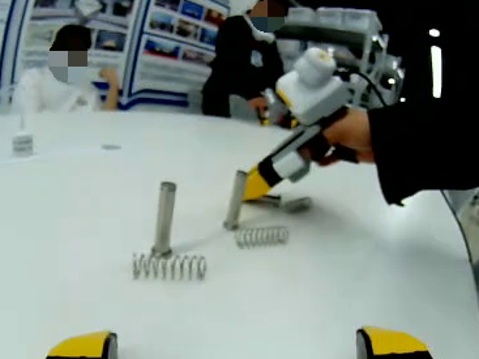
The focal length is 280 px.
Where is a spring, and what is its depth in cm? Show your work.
Pixel: (175, 268)
Edges: (132, 266), (206, 267)
Apparent size = √((206 - 132)² + (267 - 266)²) = 74 px
Real size ≈ 5.5 cm
Distance from the camera = focal length × real size / apparent size = 280 × 5.5 / 74 = 20.8 cm
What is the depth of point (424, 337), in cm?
15.9
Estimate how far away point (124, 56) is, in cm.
191.5
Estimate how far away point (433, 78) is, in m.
3.109
